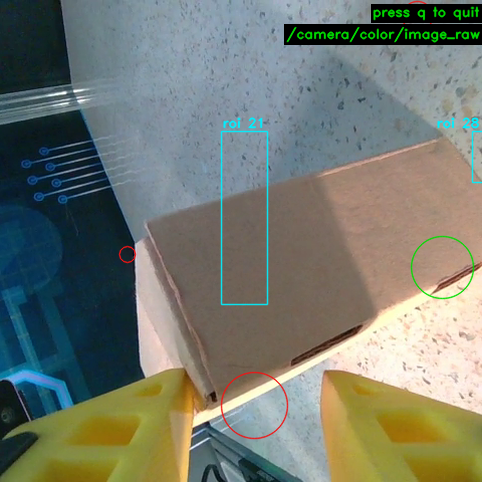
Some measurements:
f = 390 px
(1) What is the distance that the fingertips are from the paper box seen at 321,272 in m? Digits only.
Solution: 0.032
